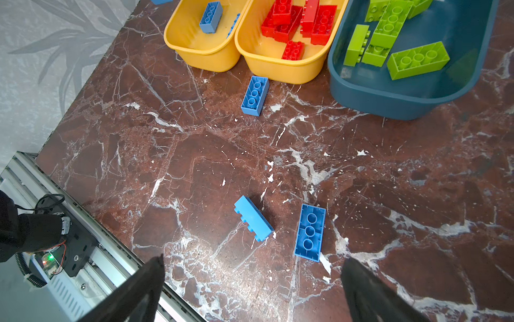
I can touch the red lego at pixel 324,24 with my fingertips by moving 0.136 meters to the right, 0.148 meters up and 0.330 meters forward.
